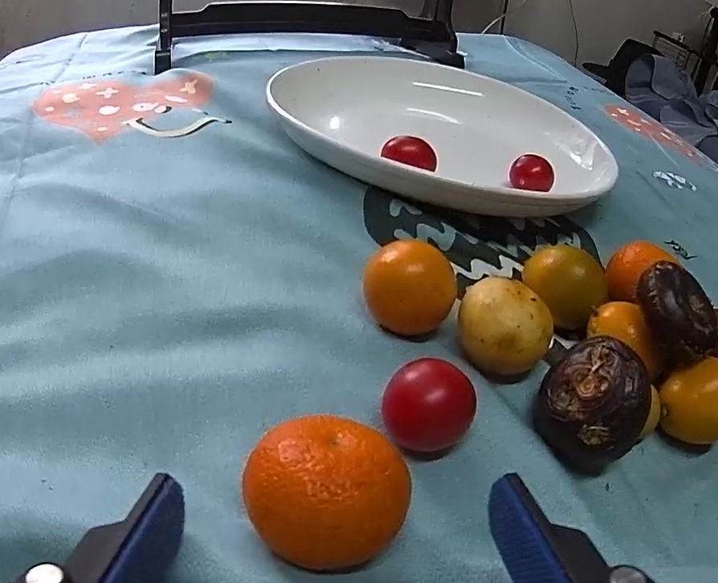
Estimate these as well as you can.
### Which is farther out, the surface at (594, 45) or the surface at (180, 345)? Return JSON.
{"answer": "surface at (594, 45)"}

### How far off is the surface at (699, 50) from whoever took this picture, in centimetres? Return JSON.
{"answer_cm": 127.8}

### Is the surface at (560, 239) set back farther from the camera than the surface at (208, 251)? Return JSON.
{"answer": true}

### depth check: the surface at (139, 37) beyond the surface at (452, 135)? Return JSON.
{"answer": true}

